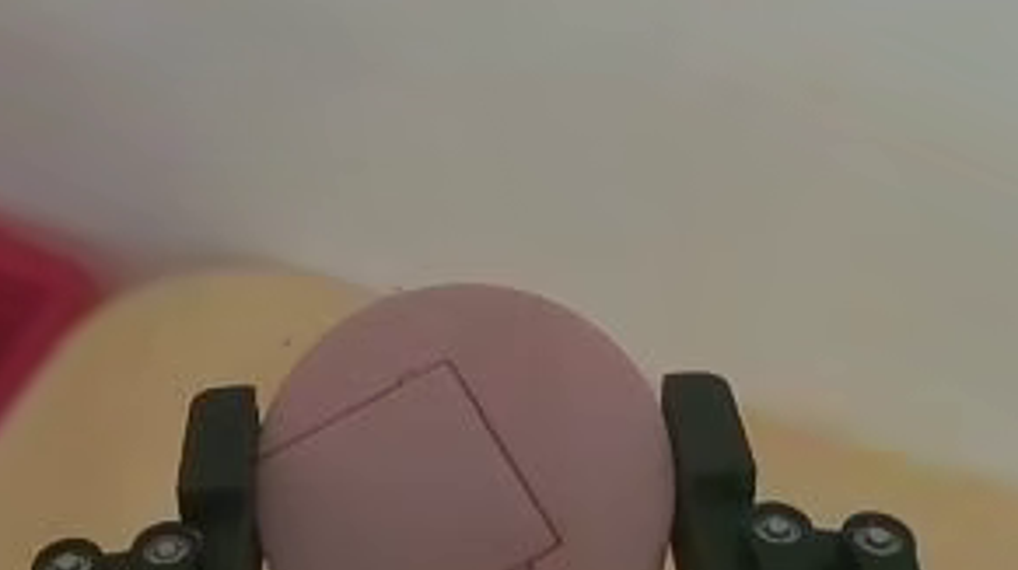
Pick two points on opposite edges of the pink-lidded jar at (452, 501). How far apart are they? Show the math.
Real size ≈ 4.9 cm
Opposite edges: (260, 501), (669, 501)
Size in pixels = 669 - 260 = 409 px
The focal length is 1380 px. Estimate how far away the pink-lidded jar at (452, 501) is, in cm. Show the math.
Depth = focal length * real size / size in pixels = 1380 * 4.9 / 409 = 16.5 cm
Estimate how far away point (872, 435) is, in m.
0.336
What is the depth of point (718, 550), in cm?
15.5
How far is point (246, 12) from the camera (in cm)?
32.8
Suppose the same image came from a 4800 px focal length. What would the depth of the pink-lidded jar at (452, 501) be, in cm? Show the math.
Depth = focal length * real size / size in pixels = 4800 * 4.9 / 409 = 57.5 cm
